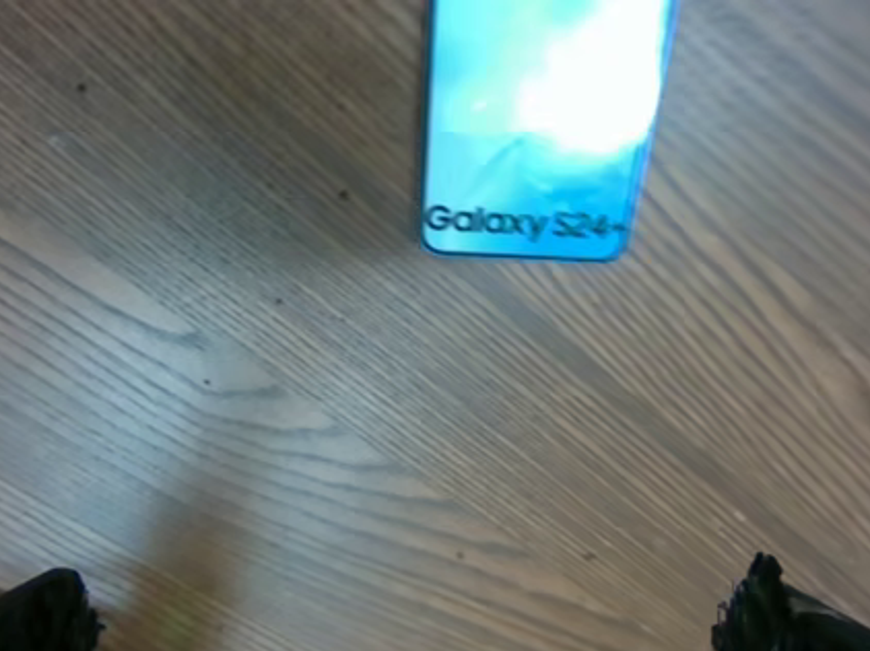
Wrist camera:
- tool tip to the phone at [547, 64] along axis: 6.4 inches
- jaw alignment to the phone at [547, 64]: 1.6 inches right and 2.6 inches up
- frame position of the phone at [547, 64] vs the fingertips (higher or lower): higher
